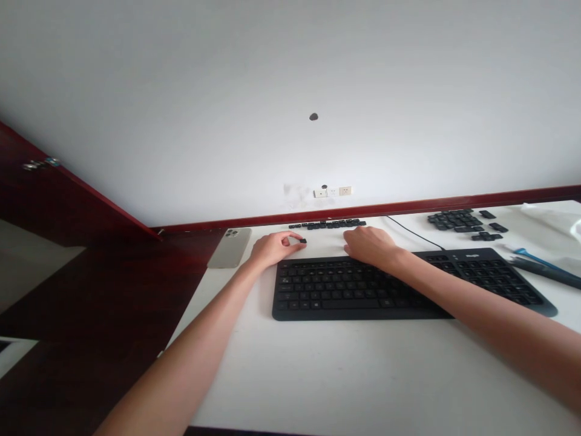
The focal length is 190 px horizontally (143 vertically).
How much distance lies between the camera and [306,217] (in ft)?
5.241

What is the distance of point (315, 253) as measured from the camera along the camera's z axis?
428 millimetres

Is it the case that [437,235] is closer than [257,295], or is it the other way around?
[257,295]

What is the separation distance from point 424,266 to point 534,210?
416 mm

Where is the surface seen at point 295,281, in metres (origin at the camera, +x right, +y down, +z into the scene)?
(0.012, 0.165, 0.371)

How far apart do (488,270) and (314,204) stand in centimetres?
117.3

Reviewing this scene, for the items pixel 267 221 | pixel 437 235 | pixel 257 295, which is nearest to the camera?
pixel 257 295

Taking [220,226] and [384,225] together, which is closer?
[384,225]

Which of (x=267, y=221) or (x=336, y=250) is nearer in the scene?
(x=336, y=250)

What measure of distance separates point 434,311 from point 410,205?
4.036 feet

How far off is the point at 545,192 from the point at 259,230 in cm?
243.3

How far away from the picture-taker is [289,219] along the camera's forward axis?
1686 mm

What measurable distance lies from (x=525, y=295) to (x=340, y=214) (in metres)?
1.263

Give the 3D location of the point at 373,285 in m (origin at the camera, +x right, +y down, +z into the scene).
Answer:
(0.149, 0.159, 0.329)

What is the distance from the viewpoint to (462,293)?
0.762ft

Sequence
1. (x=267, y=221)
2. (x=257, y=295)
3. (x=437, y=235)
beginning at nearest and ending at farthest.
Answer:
(x=257, y=295) < (x=437, y=235) < (x=267, y=221)

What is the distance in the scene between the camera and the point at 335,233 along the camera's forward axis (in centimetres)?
48.2

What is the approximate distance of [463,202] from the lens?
133.4cm

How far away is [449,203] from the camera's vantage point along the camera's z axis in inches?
48.99

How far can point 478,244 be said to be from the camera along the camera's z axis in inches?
14.80

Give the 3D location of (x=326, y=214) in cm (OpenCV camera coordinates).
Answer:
(30.3, -4.1, 152.5)

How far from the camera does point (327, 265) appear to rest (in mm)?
389

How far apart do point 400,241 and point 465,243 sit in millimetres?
124
